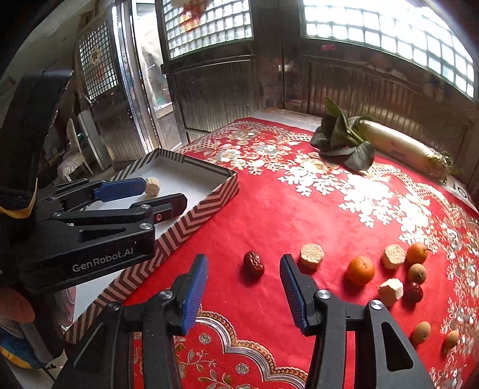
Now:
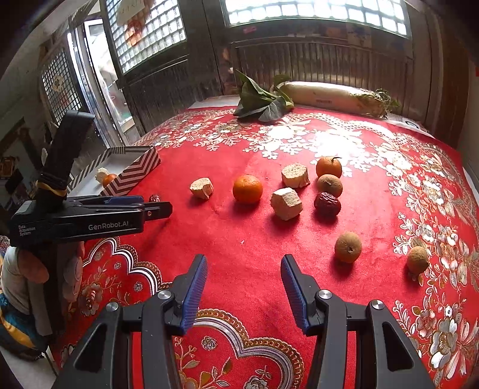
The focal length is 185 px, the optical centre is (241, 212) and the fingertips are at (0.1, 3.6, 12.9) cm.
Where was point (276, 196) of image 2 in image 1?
[389, 288]
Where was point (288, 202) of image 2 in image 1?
[397, 295]
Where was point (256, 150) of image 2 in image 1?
[353, 209]
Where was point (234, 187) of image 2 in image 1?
[351, 268]
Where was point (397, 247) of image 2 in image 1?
[442, 328]
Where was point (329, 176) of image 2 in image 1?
[420, 267]
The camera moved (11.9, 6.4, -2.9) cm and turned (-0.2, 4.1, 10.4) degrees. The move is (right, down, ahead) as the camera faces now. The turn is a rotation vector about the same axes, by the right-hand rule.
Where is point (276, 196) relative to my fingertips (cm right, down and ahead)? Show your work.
In image 1: (389, 288)
Lens distortion: too large to triangulate
Depth by eye ≈ 16.8 cm
Right of the camera = (x - centre x) * depth / focal length = (276 - 241) * 16.8 / 185 = 3.2 cm
Down from the camera = (y - centre y) * depth / focal length = (196 - 212) * 16.8 / 185 = -1.5 cm
From the fingertips = (right, down, depth) - fingertips = (3.2, -1.5, 16.8) - (0.1, 3.6, 12.9) = (3.1, -5.1, 3.9) cm
Between the fingers? no
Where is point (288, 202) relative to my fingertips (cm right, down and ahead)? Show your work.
In image 1: (397, 295)
Lens distortion: too large to triangulate
Depth by eye ≈ 16.1 cm
Right of the camera ≈ 4.2 cm
Down from the camera ≈ -1.0 cm
From the fingertips = (right, down, depth) - fingertips = (4.2, -1.0, 16.1) - (0.1, 3.6, 12.9) = (4.1, -4.6, 3.2) cm
Between the fingers? no
